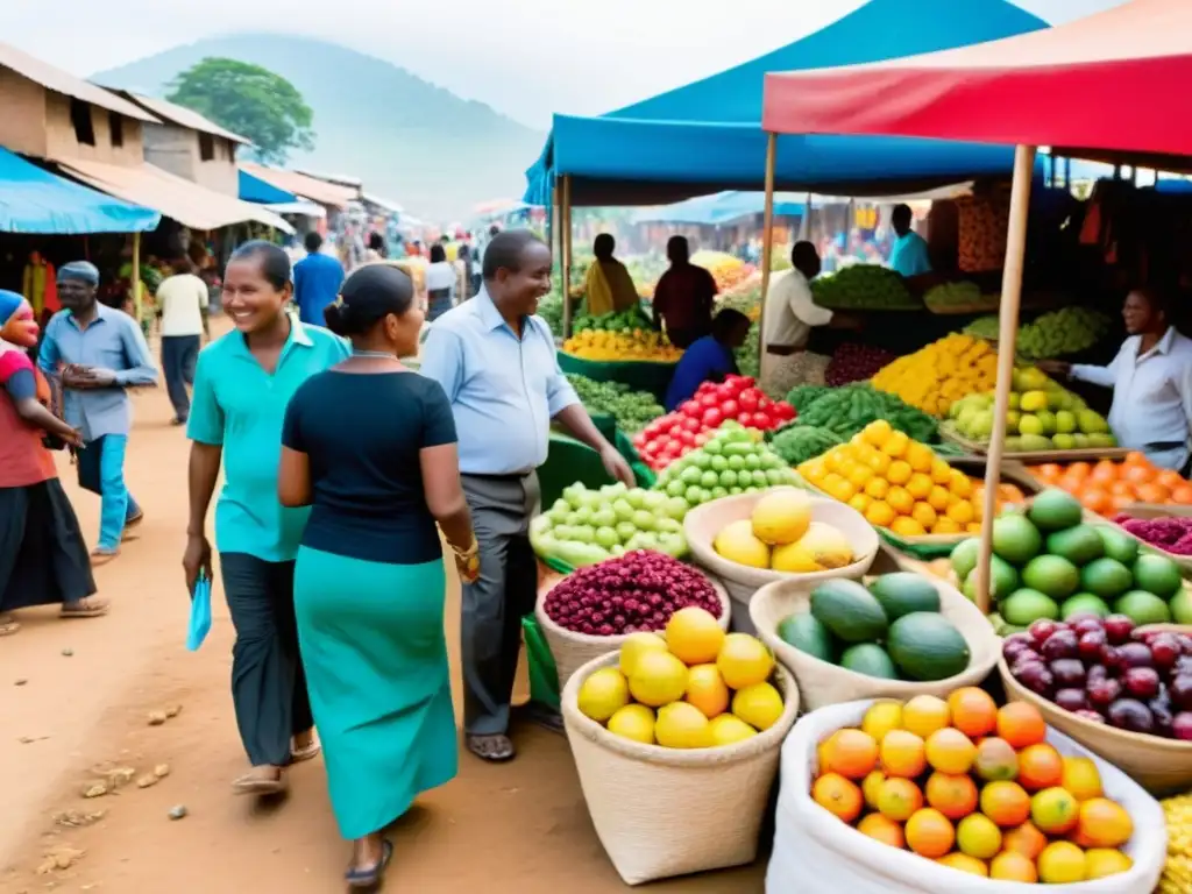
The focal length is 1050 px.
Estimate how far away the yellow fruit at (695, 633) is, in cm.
308.4
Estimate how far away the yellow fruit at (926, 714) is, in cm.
266.0
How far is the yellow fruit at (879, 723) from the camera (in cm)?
275.0
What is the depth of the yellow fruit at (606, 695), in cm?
301.6
